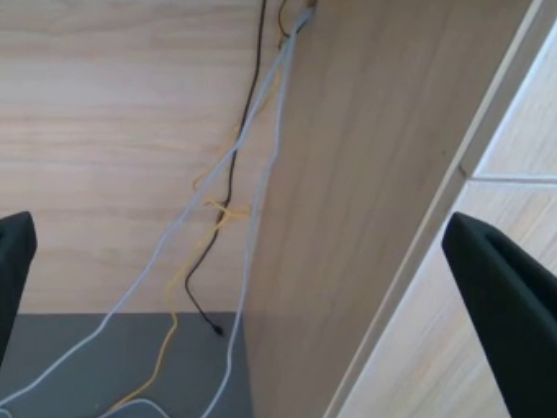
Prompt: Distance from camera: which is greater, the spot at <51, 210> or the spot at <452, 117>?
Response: spot at <51, 210>

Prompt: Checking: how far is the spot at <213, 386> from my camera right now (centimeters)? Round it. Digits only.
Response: 111

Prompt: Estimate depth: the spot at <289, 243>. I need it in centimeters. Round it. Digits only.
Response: 84

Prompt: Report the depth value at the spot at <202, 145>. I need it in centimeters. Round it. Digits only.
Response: 94

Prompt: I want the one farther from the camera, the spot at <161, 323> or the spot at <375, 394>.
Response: spot at <161, 323>

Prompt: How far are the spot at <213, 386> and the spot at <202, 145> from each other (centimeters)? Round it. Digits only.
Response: 50

